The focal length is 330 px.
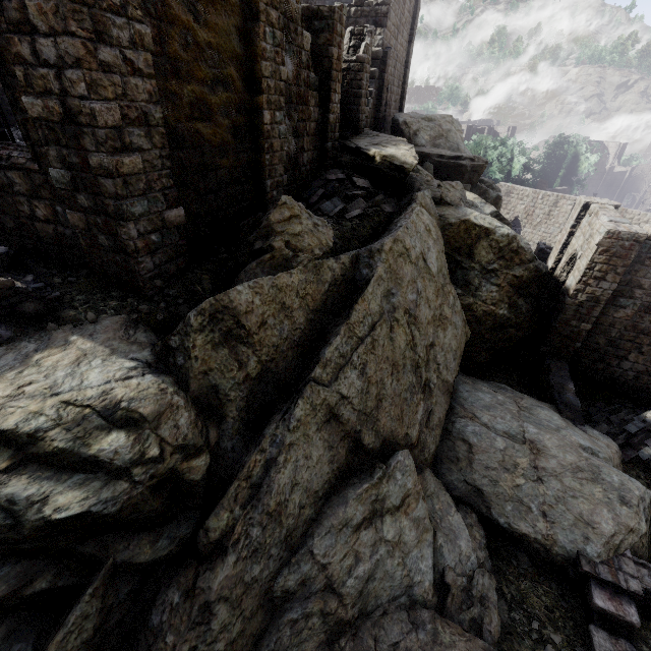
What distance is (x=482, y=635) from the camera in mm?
6727

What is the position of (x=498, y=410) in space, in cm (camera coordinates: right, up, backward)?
(613, -300, -1150)

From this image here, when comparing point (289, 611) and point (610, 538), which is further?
point (610, 538)

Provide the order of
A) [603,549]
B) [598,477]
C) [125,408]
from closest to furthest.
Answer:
[125,408] → [603,549] → [598,477]

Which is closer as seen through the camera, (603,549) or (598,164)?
(603,549)

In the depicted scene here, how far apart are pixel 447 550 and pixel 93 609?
7058mm

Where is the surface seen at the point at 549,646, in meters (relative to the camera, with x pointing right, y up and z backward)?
(5.02, -7.18, -7.28)

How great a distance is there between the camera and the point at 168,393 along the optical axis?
16.0 feet

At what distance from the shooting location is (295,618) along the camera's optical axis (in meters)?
5.39

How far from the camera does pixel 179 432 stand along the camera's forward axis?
184 inches

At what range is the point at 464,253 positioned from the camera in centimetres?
1408

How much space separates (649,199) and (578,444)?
74186 mm

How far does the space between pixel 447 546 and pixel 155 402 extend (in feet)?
24.4

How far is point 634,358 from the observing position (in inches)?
568

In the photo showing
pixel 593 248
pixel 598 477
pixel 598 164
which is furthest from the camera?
pixel 598 164

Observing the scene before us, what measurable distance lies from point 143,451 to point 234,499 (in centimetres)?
154

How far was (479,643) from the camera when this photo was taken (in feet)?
20.3

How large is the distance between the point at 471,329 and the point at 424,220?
5868 millimetres

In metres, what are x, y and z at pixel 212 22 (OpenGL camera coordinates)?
(-2.23, 5.96, -6.41)

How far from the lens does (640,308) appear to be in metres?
13.4

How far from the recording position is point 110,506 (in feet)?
12.9

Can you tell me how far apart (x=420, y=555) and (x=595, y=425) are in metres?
11.2
